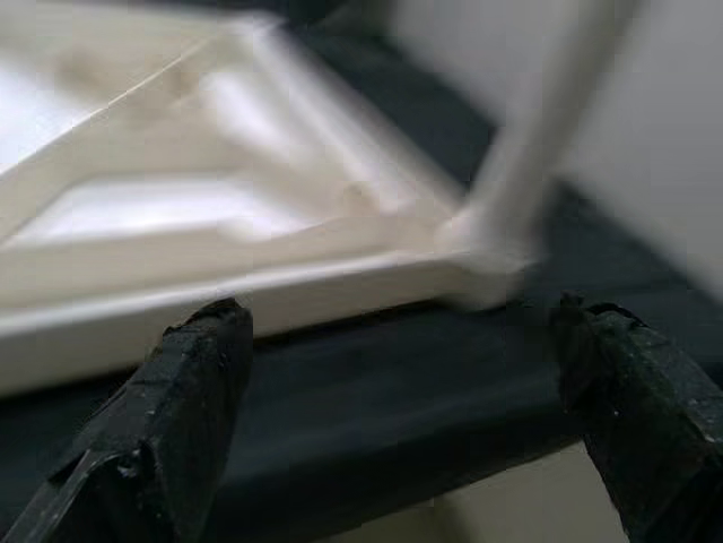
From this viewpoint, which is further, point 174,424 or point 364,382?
point 364,382

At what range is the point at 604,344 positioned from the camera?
0.08m

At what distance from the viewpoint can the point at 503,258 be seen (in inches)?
9.26

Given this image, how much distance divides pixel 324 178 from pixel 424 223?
0.243 ft

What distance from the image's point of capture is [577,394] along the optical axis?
3.37 inches

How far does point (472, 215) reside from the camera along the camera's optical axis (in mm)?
249

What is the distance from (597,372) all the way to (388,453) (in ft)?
0.38

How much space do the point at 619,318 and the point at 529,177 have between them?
152 millimetres

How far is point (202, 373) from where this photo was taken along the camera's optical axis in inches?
2.94

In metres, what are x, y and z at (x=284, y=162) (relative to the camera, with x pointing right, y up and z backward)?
(-0.052, 0.068, -0.302)

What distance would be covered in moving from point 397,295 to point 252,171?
5.33 inches

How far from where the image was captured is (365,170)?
284 mm

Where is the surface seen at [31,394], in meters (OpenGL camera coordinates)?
(-0.121, -0.047, -0.164)

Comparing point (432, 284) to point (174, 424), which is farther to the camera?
point (432, 284)

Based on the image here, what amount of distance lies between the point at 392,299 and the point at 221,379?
0.15 meters

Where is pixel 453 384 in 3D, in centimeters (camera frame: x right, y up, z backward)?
(4.2, -5.5, -20.7)

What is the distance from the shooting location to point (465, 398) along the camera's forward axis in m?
0.20

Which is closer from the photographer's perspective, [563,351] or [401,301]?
[563,351]

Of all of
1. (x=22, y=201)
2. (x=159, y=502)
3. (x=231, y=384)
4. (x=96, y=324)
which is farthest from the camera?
(x=22, y=201)

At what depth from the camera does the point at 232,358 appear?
0.09 metres

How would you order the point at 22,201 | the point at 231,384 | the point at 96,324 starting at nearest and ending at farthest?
the point at 231,384 → the point at 96,324 → the point at 22,201

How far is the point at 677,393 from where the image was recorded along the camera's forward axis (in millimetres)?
65
